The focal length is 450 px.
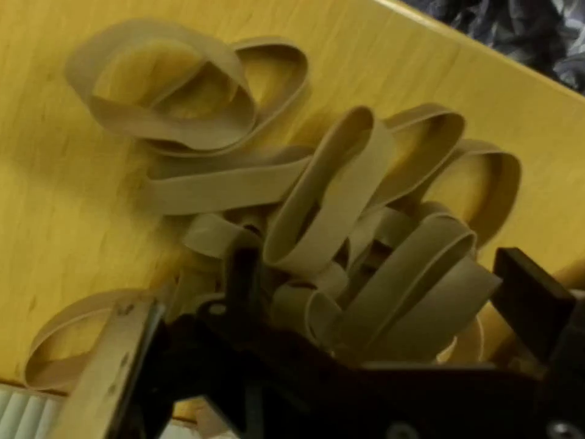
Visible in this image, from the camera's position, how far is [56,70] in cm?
12.9

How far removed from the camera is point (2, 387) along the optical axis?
0.17 metres

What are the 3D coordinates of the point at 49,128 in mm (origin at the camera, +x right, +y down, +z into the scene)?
(-73, -27, 136)

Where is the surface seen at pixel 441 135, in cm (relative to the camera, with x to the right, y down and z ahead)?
(5.2, -2.9, 15.4)

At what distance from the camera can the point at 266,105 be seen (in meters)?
0.14

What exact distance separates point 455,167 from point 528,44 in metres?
0.12

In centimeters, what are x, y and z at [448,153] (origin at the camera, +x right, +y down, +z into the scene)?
(5.4, -2.3, 15.3)

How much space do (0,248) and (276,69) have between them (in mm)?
109

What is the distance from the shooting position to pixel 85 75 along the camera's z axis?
0.12 metres

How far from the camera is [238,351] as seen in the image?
0.320 ft

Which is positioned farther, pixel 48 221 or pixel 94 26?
pixel 48 221

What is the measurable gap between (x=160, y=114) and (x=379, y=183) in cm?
7.0

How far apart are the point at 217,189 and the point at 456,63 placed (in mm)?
88

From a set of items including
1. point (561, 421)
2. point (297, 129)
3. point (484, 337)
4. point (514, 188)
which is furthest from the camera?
point (484, 337)

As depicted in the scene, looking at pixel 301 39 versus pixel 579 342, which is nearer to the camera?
pixel 579 342

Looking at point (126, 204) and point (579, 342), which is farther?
point (126, 204)

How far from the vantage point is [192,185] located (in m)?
0.14

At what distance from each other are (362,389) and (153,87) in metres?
0.10

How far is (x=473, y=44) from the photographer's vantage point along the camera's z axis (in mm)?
145

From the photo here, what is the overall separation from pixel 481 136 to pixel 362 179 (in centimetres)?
5.3

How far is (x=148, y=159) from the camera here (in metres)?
0.14

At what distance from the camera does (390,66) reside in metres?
0.14

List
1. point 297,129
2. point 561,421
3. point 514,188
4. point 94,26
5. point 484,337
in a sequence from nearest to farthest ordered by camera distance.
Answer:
1. point 561,421
2. point 94,26
3. point 297,129
4. point 514,188
5. point 484,337
